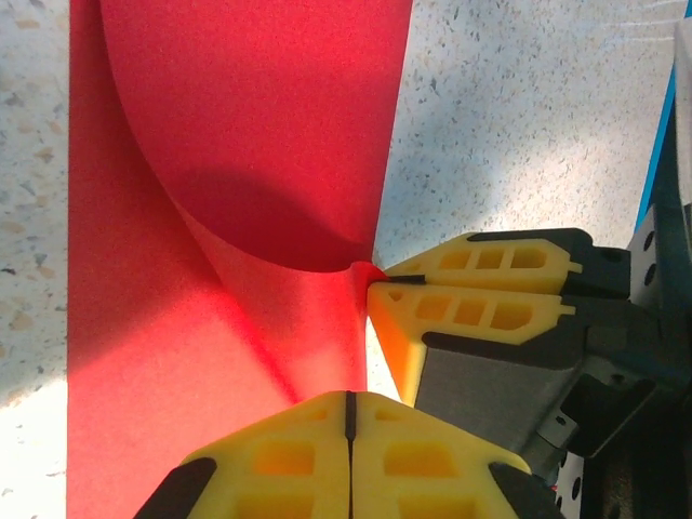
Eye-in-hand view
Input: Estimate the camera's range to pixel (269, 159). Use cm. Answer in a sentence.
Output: From where the picture was taken, pixel (269, 159) is about 11.7 centimeters away.
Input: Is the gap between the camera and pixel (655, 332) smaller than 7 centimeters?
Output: No.
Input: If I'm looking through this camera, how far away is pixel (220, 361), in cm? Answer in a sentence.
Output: In this image, the depth of pixel (220, 361) is roughly 12.2 centimeters.
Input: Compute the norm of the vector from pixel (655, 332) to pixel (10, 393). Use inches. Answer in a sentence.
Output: A string stretched from pixel (655, 332) to pixel (10, 393) would measure 5.6 inches.
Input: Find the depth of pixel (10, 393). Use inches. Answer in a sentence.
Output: In this image, the depth of pixel (10, 393) is roughly 3.5 inches.
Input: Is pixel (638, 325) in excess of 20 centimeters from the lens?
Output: No.
